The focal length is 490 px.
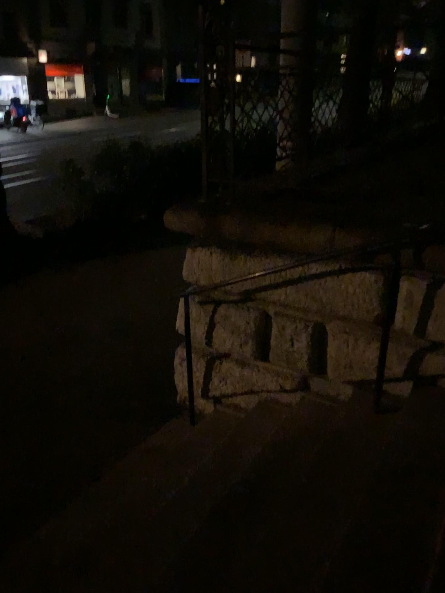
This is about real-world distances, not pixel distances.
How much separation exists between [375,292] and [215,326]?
117 centimetres

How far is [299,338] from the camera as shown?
125 inches

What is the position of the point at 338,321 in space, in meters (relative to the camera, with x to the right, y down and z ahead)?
(0.71, 0.20, 3.00)

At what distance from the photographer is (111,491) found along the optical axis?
2984mm

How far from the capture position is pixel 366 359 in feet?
9.80

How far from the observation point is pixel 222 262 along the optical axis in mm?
3316

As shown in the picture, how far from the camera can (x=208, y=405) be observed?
12.3ft

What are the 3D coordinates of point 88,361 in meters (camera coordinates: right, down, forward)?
(-1.21, 0.65, 4.46)

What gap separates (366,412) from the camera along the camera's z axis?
288 centimetres

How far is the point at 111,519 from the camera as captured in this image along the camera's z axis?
268 centimetres

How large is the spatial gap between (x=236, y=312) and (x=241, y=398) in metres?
0.66

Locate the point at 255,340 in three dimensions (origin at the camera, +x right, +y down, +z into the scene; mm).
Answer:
(229, 346, 3371)

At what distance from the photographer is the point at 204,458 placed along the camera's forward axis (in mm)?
2977

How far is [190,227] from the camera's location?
3279mm
